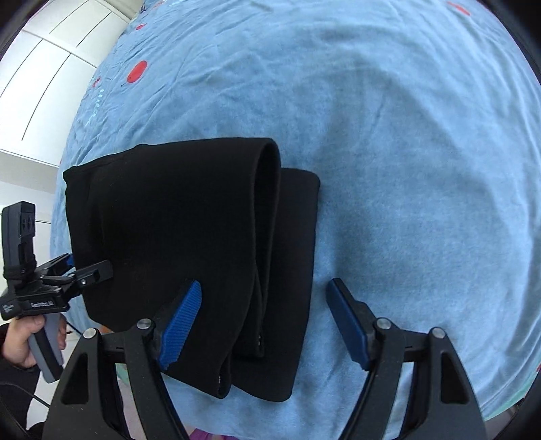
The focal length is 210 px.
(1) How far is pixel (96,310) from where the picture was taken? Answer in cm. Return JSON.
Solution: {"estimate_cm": 14.5}
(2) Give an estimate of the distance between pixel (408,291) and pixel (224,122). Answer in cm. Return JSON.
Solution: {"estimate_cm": 16.8}
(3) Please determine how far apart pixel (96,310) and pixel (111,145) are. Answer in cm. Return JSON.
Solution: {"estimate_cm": 20.5}
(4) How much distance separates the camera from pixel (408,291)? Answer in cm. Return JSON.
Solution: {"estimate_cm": 8.9}
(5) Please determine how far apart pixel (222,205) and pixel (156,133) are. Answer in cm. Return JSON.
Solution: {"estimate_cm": 13.7}
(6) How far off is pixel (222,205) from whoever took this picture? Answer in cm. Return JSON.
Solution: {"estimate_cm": 10.3}
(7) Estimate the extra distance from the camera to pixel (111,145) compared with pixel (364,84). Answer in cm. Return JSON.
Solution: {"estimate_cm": 9.8}
